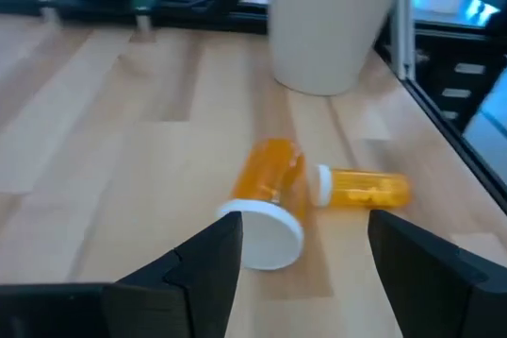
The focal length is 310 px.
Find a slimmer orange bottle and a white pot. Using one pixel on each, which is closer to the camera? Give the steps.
Slimmer orange bottle: at (342, 187), depth: about 19.5 cm
White pot: at (323, 29), depth: about 26.5 cm
Comparison: 19.5 < 26.5
Closer: slimmer orange bottle
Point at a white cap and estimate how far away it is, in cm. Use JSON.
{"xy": [272, 232], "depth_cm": 14.7}
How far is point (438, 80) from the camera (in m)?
0.488
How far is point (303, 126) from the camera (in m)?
0.270
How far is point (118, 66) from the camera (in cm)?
31.1
